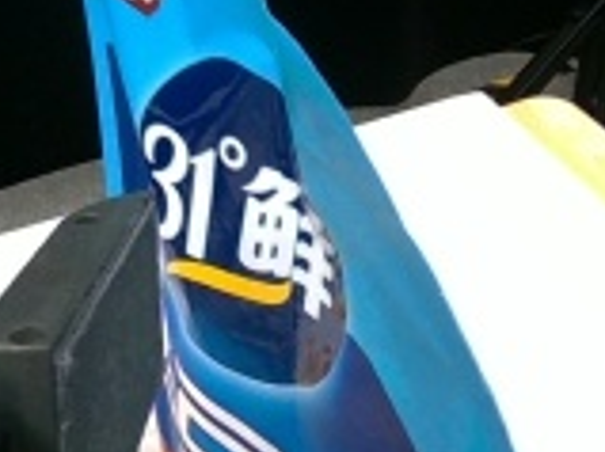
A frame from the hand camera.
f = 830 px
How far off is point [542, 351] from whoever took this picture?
38.0 cm

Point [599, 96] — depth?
146.9 cm

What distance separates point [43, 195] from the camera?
128.6 cm

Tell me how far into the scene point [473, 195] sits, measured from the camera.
46.2 cm

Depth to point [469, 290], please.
41.1 cm

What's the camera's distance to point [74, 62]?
120.0 cm

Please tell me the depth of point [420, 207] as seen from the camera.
45.8 cm

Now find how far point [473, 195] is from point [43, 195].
96.3 cm

